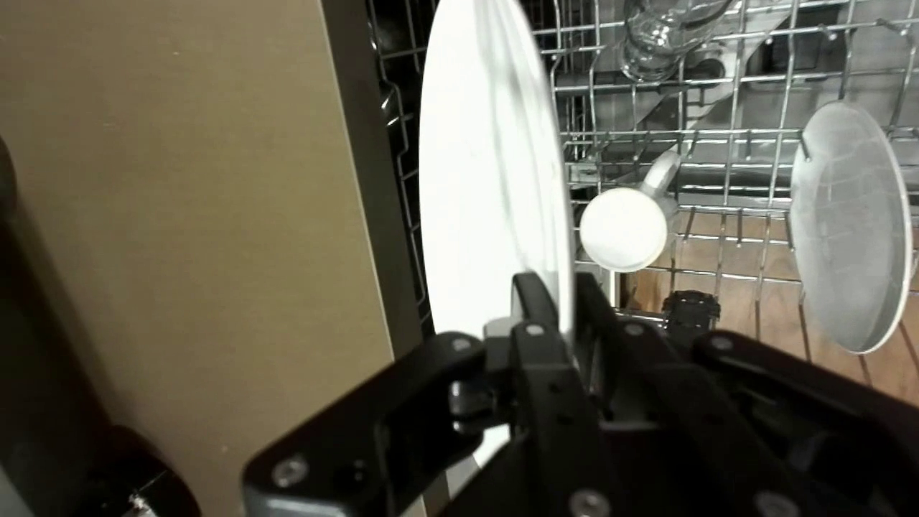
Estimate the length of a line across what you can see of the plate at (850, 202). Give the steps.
Real size: about 20.6 cm
Edges: (840, 101), (861, 353)
Size in the image = sqrt((861 - 840)^2 + (353 - 101)^2) = 253 px
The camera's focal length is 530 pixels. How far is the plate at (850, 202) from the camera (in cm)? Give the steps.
Depth = focal length * real size / size in the image = 530 * 20.6 / 253 = 43.2 cm
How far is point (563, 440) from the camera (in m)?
0.083
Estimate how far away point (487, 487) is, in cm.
8.4
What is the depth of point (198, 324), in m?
0.501
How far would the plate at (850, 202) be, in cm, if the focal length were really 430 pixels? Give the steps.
Depth = focal length * real size / size in the image = 430 * 20.6 / 253 = 35.0 cm
